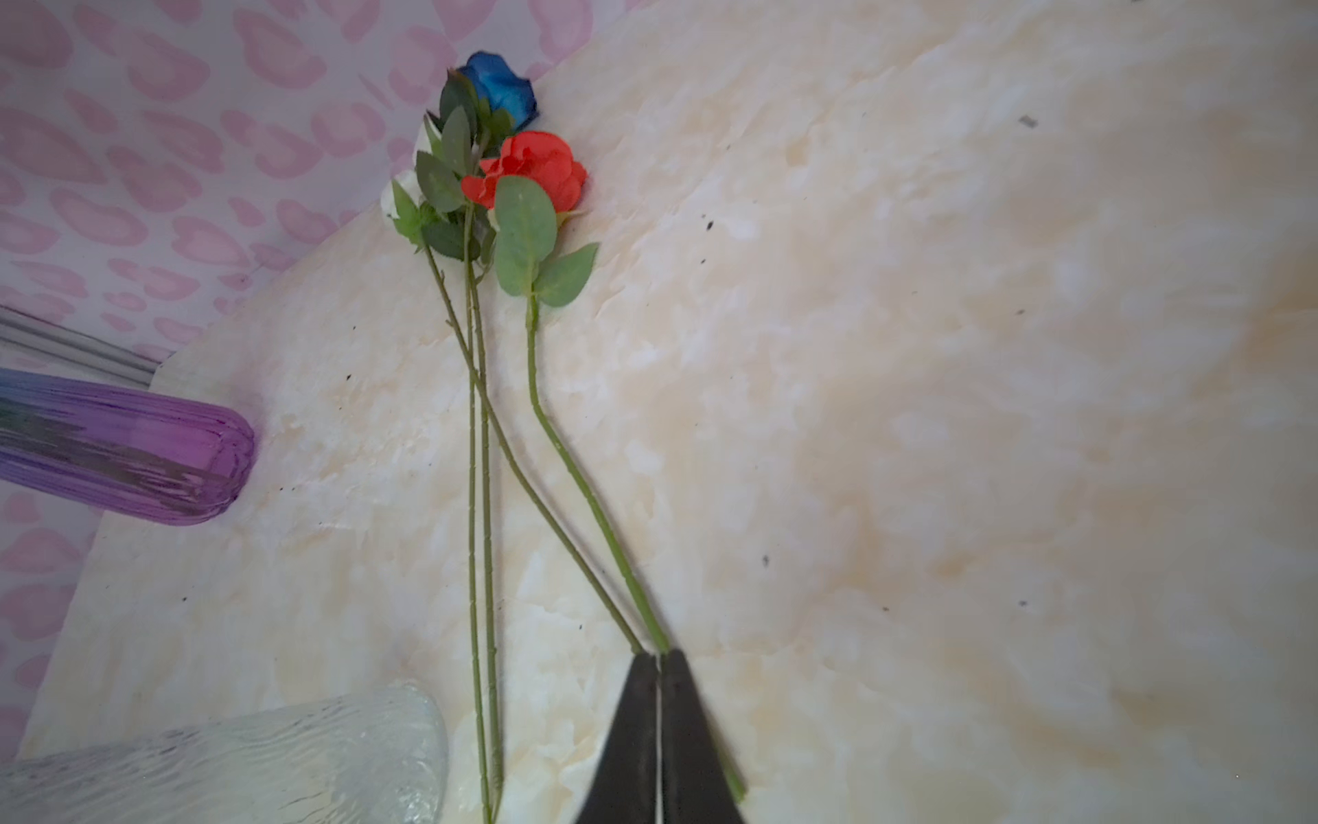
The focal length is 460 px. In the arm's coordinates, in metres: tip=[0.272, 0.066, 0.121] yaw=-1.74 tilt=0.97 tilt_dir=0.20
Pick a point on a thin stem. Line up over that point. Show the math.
Thin stem: at (533, 304)
Spot straight below the gripper: (782, 652)
Offset right in the image ~ -0.143 m
Offset up in the image ~ 0.200 m
Image right, in the arm's axes = (cos(yaw), sin(yaw)) = (cos(-1.74), sin(-1.74)) = (-0.168, -0.986)
Image up, in the arm's axes = (-sin(yaw), cos(yaw)) = (0.986, -0.168)
Move = offset right * image right + offset up * image up = -0.143 * (-0.168, -0.986) + 0.200 * (0.986, -0.168) = (0.221, 0.107) m
Target = tip + move = (0.272, 0.066) + (0.221, 0.107) = (0.493, 0.173) m
Length of the move = sqrt(0.221**2 + 0.107**2) = 0.246 m
Already lined up (within 0.02 m)? 0.246 >= 0.02, so no
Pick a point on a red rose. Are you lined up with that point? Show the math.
Red rose: at (533, 156)
Spot straight below the gripper: (782, 652)
Offset right in the image ~ -0.120 m
Offset up in the image ~ 0.279 m
Image right, in the arm's axes = (cos(yaw), sin(yaw)) = (cos(-1.74), sin(-1.74)) = (-0.168, -0.986)
Image up, in the arm's axes = (-sin(yaw), cos(yaw)) = (0.986, -0.168)
Move = offset right * image right + offset up * image up = -0.120 * (-0.168, -0.986) + 0.279 * (0.986, -0.168) = (0.295, 0.071) m
Target = tip + move = (0.272, 0.066) + (0.295, 0.071) = (0.567, 0.137) m
Length of the move = sqrt(0.295**2 + 0.071**2) = 0.303 m
Lined up (within 0.02 m)? 0.303 >= 0.02, so no
